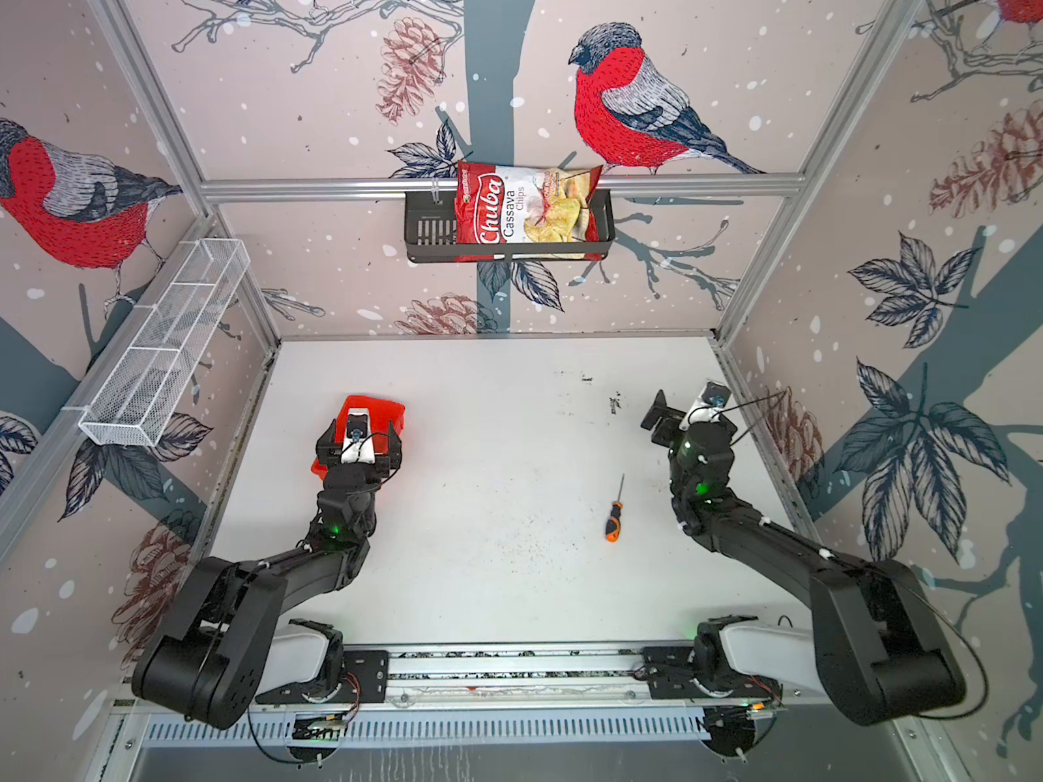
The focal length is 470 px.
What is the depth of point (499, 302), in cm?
120.5
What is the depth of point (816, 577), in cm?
45.6
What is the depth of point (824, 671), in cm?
45.5
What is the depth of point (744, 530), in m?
0.59
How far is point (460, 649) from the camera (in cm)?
78.2
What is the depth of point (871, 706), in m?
0.41
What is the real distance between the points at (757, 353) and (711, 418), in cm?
52.8
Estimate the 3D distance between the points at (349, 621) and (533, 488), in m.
0.42
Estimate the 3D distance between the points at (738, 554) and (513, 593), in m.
0.39
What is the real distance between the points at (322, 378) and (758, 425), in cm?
104.6
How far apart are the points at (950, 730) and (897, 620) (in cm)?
48.3
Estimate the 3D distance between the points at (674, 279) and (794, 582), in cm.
81.1
